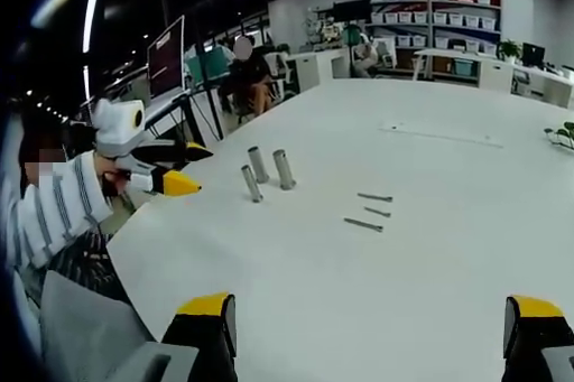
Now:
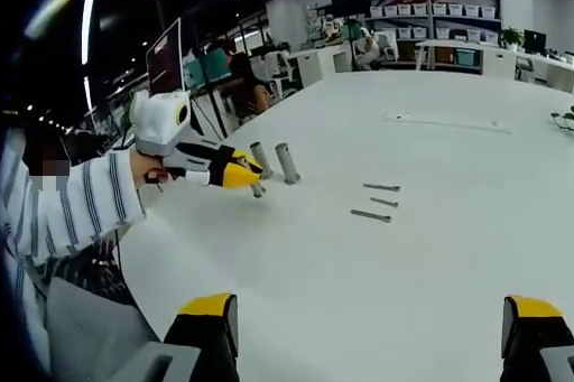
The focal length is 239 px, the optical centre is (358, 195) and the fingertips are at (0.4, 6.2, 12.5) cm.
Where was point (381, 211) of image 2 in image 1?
[374, 220]
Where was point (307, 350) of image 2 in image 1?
[302, 352]
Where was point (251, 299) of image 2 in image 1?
[246, 300]
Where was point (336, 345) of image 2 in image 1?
[330, 348]
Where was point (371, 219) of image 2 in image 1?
[364, 228]
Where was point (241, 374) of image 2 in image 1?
[239, 375]
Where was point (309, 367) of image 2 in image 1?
[304, 369]
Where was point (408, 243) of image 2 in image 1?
[400, 252]
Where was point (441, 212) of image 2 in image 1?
[432, 223]
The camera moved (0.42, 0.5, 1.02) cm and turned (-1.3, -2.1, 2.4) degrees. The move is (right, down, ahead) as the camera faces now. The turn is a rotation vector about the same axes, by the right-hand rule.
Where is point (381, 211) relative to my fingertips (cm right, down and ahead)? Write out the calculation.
In image 1: (374, 220)
Lens distortion: small
Without the rotation = (374, 220) rotated by (1.3, 2.1, -2.4) degrees = (384, 214)
Shift in x = 384 - 381 = 3 px, too small to triangulate
Depth by eye ~ 29.5 cm
Right of the camera = (x - centre x) * depth / focal length = (381 - 358) * 29.5 / 239 = 2.8 cm
Down from the camera = (y - centre y) * depth / focal length = (211 - 195) * 29.5 / 239 = 2.0 cm
From the fingertips = (right, down, depth) - fingertips = (2.8, 2.0, 29.5) - (0.4, 6.2, 12.5) = (2.4, -4.2, 17.0) cm
Between the fingers? no
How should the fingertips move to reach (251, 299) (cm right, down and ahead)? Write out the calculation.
In image 1: (246, 300)
Lens distortion: too large to triangulate
Depth by eye ~ 21.7 cm
Right of the camera ~ -11.3 cm
Down from the camera ~ 11.0 cm
From the fingertips = (right, down, depth) - fingertips = (-11.3, 11.0, 21.7) - (0.4, 6.2, 12.5) = (-11.7, 4.8, 9.2) cm
Between the fingers? no
